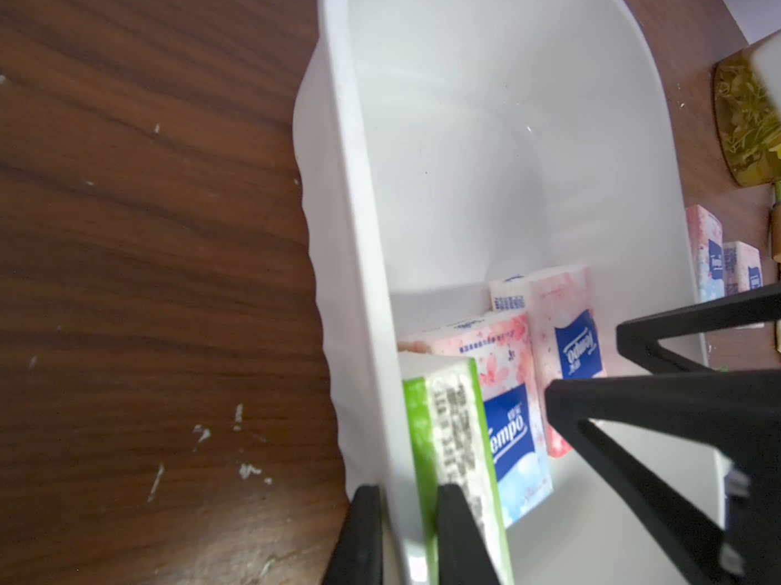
Is the arm lined up on the green packet, give or take 4 centimetres?
yes
Would a 4 centimetres advance of the TCP along its approach vector fall short of the green packet?
no
